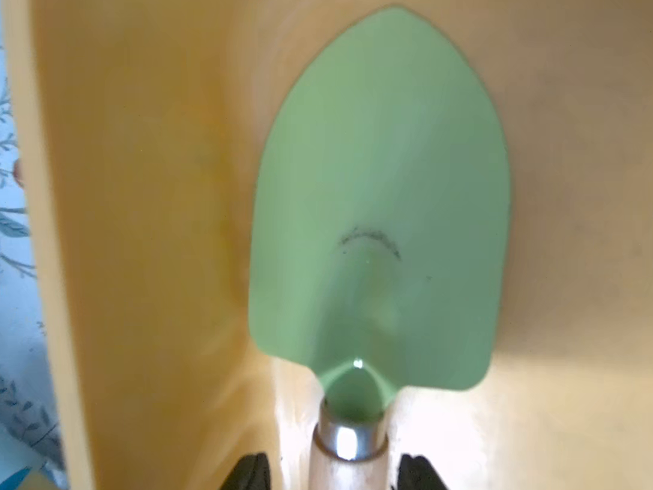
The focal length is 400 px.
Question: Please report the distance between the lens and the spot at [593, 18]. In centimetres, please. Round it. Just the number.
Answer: 10

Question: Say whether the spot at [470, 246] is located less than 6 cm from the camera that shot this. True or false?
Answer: false

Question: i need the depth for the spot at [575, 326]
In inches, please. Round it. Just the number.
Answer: 5

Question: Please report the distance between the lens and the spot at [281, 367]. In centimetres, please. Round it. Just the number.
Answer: 13

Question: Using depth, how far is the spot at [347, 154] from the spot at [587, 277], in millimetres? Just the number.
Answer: 75

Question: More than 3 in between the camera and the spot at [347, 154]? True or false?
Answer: true

